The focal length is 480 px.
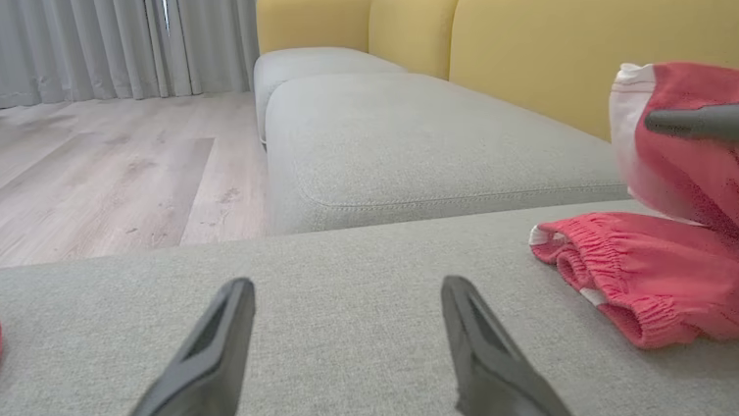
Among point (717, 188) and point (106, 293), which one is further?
point (106, 293)

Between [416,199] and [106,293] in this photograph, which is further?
[416,199]

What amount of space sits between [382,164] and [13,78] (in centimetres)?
359.4

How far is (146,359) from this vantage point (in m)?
0.25

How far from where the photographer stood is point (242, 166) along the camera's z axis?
1900 mm

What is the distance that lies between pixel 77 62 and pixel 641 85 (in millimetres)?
3785

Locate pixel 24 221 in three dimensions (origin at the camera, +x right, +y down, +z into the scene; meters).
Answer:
(-1.053, 0.037, 1.398)

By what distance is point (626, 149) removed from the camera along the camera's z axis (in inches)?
11.88

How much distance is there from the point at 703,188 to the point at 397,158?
0.44m

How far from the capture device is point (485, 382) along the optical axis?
79 millimetres

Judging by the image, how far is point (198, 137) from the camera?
7.618ft

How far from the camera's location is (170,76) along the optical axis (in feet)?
11.23

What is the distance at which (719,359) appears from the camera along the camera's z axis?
24.9 cm

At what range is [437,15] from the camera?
1702 mm

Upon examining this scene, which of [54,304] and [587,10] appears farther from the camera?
[587,10]

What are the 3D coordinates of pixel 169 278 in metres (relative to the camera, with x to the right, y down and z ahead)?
(-0.147, 0.051, 0.341)

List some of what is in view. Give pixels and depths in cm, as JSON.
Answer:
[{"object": "garment", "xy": [738, 272], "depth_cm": 24.6}]

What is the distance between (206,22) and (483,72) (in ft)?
8.53
